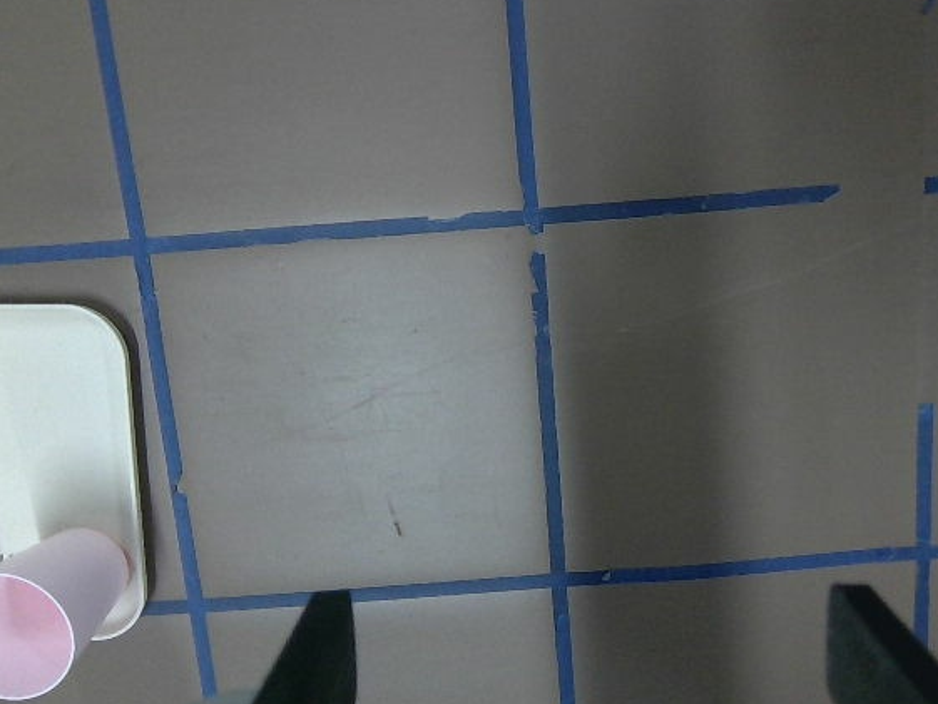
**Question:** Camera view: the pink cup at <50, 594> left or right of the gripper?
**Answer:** Left.

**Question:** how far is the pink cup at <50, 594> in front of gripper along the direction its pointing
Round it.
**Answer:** 25 cm.

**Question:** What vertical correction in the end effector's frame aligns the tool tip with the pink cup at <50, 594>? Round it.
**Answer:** Down 12 cm.

